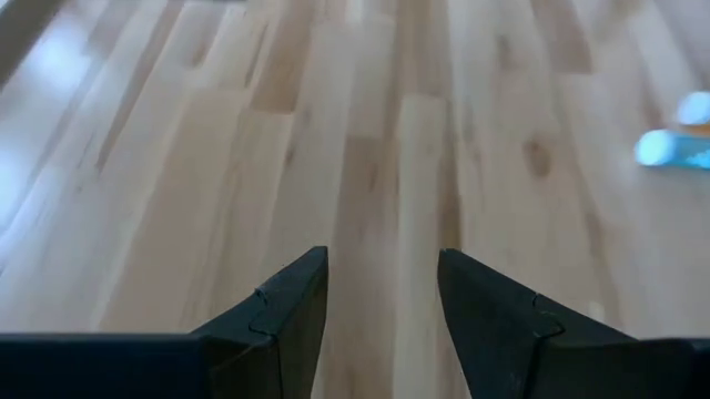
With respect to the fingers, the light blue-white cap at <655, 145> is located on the right.
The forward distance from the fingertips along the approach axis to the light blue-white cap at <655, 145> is 16.8 centimeters.
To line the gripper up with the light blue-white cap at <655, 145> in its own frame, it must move 0.5 centimeters up.
